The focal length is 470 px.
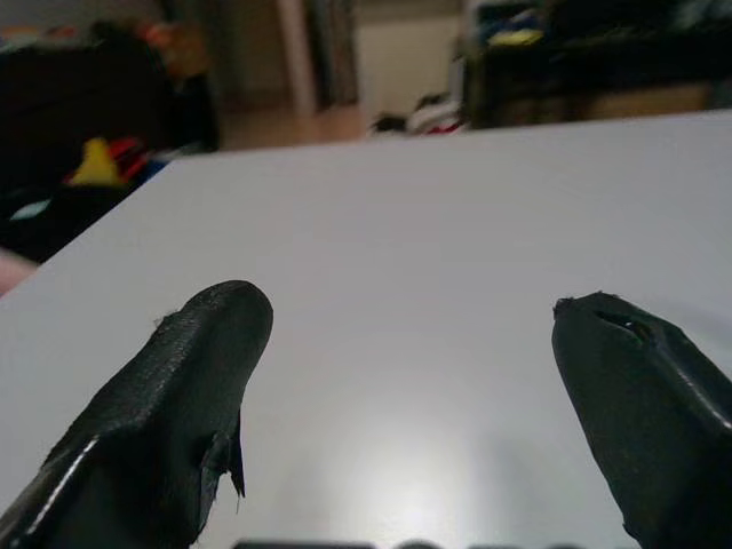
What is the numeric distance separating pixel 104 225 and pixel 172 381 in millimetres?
533

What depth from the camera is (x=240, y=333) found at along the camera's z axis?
0.086m

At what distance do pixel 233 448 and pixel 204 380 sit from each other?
2.9 cm

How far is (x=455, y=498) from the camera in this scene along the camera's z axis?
0.194m

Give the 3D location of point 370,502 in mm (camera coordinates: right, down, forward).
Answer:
(0, 98, 198)

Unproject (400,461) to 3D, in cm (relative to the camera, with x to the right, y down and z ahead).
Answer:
(1.4, 8.6, 21.3)

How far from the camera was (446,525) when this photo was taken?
0.185 metres

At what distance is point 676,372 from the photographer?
67mm

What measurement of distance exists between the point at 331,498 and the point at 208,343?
155mm

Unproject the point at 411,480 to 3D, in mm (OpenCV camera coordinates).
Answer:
(18, 91, 204)

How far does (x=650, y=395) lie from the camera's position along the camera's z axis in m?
0.071

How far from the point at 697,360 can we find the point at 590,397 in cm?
2.3

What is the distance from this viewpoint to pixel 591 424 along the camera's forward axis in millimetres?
87

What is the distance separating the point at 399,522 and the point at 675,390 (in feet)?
0.501

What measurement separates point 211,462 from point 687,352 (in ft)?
0.244

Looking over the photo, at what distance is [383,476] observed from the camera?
0.681 feet

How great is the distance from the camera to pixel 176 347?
0.226 feet

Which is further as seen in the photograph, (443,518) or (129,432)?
(443,518)

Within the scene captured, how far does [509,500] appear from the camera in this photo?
18.8 centimetres
